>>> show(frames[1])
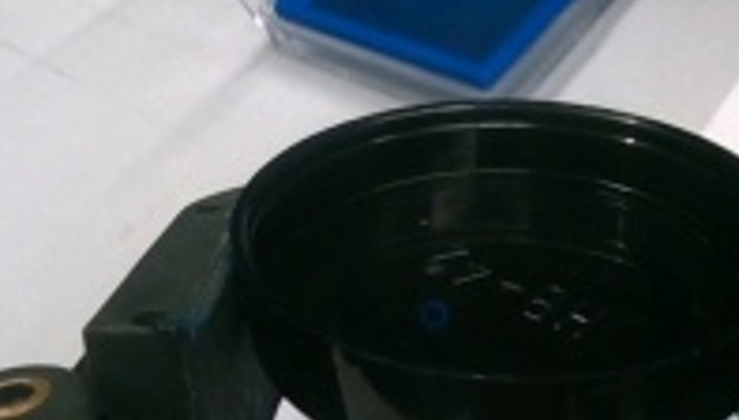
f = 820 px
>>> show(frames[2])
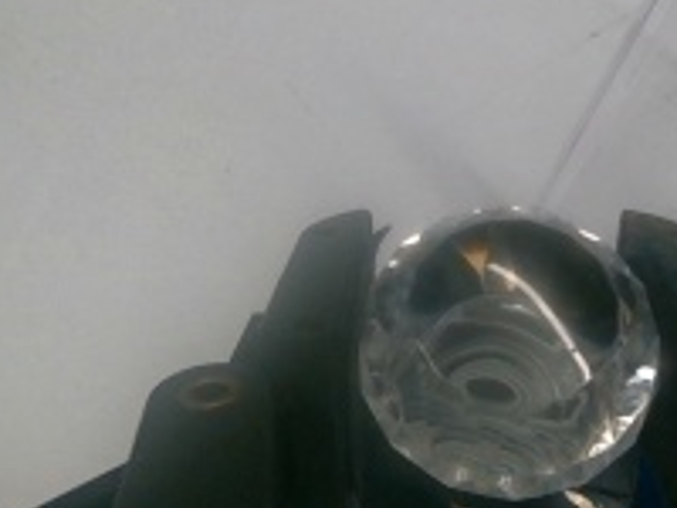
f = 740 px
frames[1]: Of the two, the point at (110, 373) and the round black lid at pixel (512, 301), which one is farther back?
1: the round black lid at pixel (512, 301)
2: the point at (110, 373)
1
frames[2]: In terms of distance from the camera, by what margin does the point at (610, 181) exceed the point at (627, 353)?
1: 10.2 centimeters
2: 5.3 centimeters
1
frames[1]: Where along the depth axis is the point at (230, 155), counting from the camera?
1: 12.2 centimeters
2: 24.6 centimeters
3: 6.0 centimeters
2
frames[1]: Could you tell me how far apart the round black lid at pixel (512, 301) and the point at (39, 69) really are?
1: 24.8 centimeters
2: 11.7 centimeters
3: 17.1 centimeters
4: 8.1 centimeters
1
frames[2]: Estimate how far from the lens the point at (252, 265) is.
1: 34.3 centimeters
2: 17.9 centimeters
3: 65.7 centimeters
2
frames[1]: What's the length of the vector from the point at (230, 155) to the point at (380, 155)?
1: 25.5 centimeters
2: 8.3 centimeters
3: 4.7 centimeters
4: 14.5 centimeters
4
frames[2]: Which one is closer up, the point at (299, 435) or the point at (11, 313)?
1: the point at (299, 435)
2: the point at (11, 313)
1
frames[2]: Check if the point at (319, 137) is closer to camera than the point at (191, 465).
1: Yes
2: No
2
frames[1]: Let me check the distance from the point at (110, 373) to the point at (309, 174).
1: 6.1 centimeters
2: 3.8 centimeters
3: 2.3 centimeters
2
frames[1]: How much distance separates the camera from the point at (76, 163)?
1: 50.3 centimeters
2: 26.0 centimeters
2
